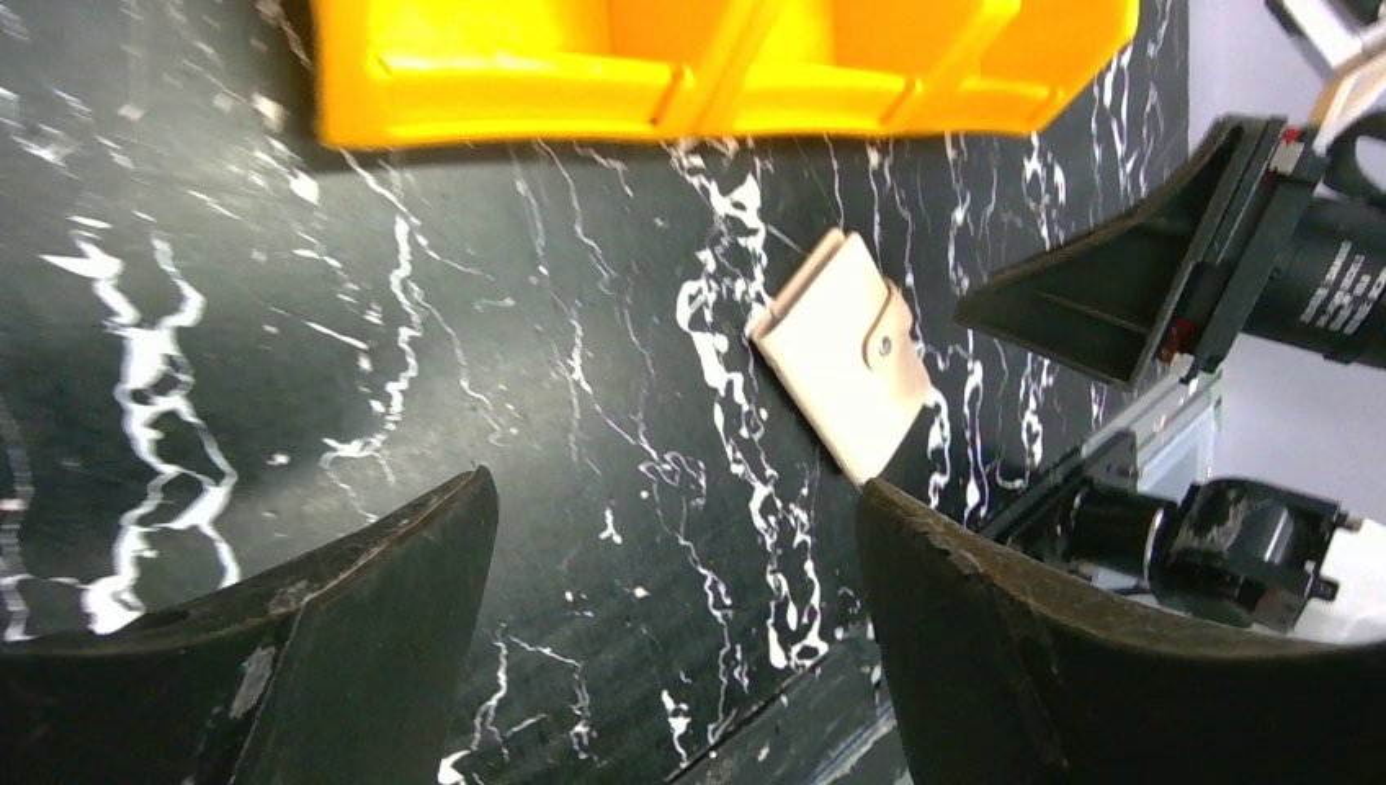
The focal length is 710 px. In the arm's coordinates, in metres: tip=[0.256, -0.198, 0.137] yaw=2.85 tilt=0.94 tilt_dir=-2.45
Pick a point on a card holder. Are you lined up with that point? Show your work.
Card holder: at (829, 334)
Going straight down, the gripper lands at: (459, 410)
Gap right in the picture ≈ 0.171 m
Gap up in the picture ≈ 0.023 m
Picture right, in the arm's axes = (cos(yaw), sin(yaw)) = (cos(2.85), sin(2.85)) = (-0.958, 0.287)
Picture up, in the arm's axes = (-sin(yaw), cos(yaw)) = (-0.287, -0.958)
Move = gap right · picture right + gap up · picture up = 0.171 · (-0.958, 0.287) + 0.023 · (-0.287, -0.958) = (-0.170, 0.027) m
Target = tip + move = (0.256, -0.198) + (-0.170, 0.027) = (0.086, -0.171) m
Length of the move = √((-0.170)² + 0.027²) = 0.172 m
Lined up (within 0.02 m)? 0.172 ≥ 0.02, so no
